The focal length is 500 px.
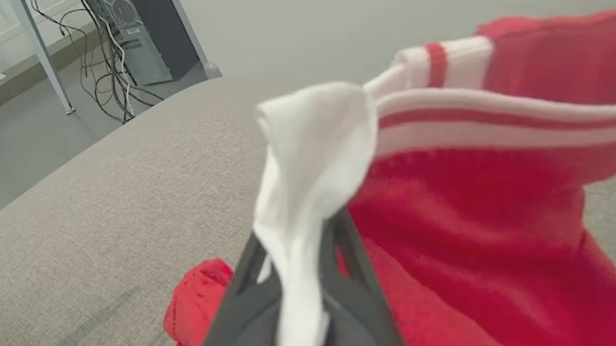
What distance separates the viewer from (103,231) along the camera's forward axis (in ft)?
1.214

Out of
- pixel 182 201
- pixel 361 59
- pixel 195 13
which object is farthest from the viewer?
pixel 195 13

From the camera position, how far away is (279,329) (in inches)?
2.89

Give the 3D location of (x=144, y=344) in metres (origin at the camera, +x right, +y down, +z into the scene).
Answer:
(-0.086, 0.090, 0.259)

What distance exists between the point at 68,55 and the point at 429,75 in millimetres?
2285

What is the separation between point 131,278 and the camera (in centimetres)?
30.9

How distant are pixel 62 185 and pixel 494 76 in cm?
47.1

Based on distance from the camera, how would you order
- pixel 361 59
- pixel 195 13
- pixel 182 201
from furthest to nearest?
1. pixel 195 13
2. pixel 361 59
3. pixel 182 201

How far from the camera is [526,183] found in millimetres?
111

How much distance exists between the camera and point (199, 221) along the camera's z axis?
0.334m

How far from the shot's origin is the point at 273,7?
0.843 m

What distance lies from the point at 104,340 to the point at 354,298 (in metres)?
0.243

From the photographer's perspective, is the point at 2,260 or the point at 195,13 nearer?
the point at 2,260

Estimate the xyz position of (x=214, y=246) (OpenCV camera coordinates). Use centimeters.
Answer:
(-5.8, 4.5, 30.4)

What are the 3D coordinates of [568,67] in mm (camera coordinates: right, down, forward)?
(51, -21, 99)

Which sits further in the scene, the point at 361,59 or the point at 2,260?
the point at 361,59

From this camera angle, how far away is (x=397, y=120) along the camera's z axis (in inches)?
3.76

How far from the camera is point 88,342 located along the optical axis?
0.909ft

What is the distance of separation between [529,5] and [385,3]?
0.198 m

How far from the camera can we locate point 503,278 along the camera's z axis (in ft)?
0.435

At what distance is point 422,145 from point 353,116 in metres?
0.021

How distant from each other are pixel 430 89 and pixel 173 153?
383mm
